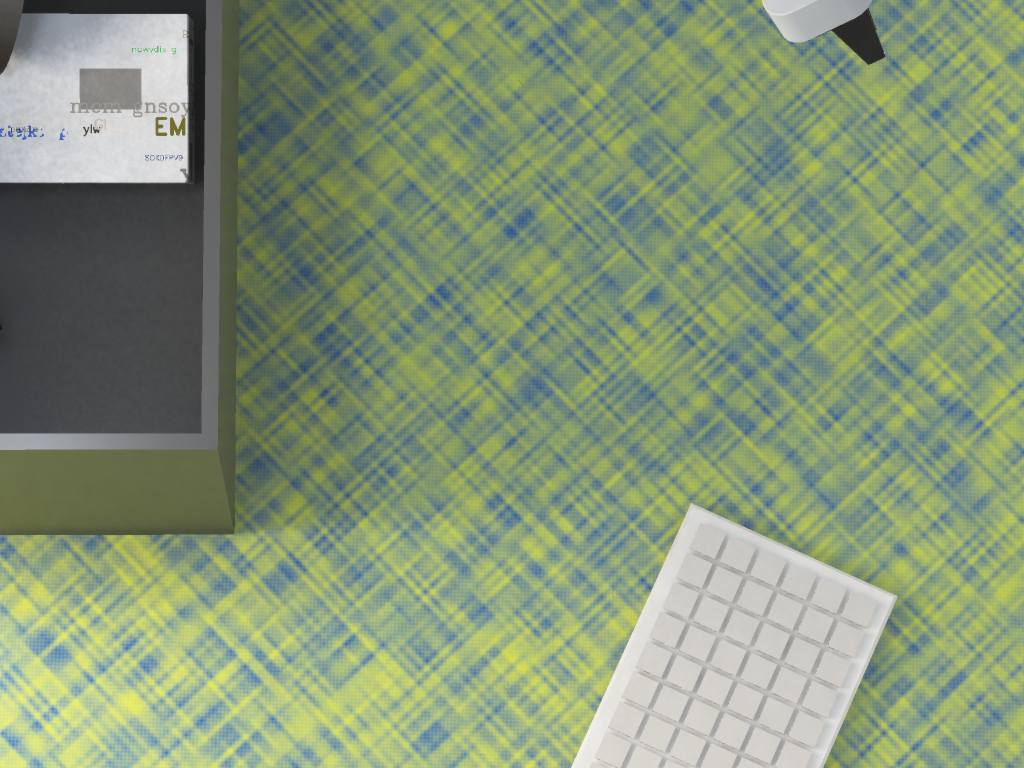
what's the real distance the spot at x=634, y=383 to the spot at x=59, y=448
Roughly 0.39 metres.
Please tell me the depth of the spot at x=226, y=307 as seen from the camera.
Roughly 1.95 metres.
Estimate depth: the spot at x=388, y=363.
Roughly 2.08 metres.
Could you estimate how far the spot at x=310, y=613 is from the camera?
Roughly 2.05 metres.
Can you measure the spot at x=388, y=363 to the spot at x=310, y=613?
Roughly 0.15 metres.
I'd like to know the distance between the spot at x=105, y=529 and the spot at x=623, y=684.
Roughly 0.31 metres.
